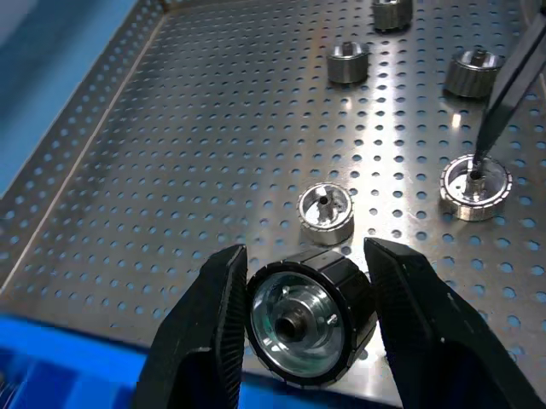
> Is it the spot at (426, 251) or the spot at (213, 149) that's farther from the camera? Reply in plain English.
The spot at (213, 149) is further away.
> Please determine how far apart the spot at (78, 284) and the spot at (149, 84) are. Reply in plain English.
Roughly 27.1 cm in a straight line.
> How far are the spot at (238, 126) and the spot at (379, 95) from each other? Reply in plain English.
Roughly 14.7 cm in a straight line.
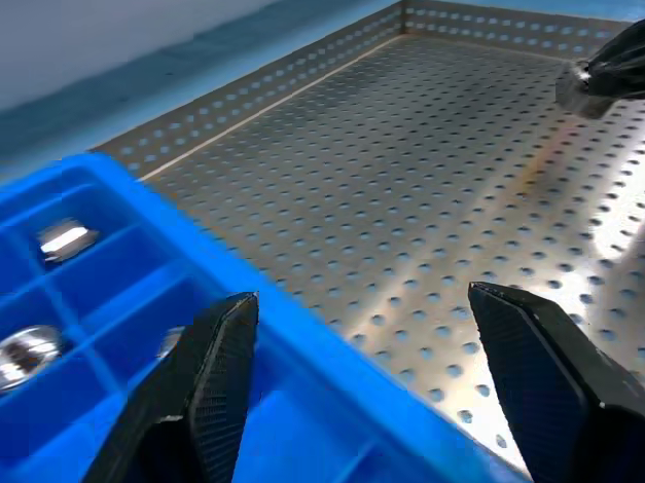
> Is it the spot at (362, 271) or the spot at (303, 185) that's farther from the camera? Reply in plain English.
The spot at (303, 185) is further away.
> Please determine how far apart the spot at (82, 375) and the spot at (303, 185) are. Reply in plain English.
Roughly 19.6 cm in a straight line.
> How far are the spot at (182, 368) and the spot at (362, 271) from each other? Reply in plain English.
Roughly 19.0 cm in a straight line.
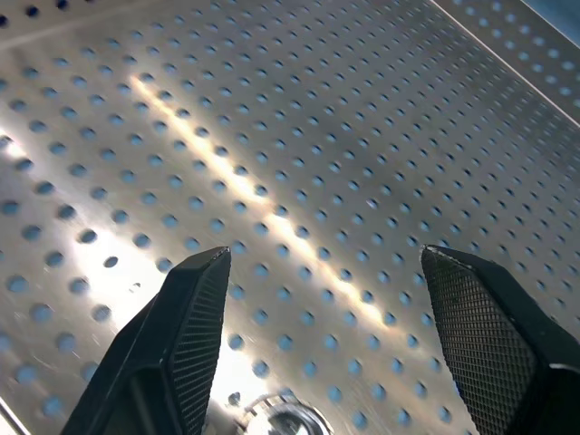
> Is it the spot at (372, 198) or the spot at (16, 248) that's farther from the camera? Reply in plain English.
The spot at (372, 198) is further away.
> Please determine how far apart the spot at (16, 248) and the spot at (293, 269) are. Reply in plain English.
Roughly 14.1 cm in a straight line.
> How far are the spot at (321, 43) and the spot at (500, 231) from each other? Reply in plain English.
Roughly 21.1 cm in a straight line.
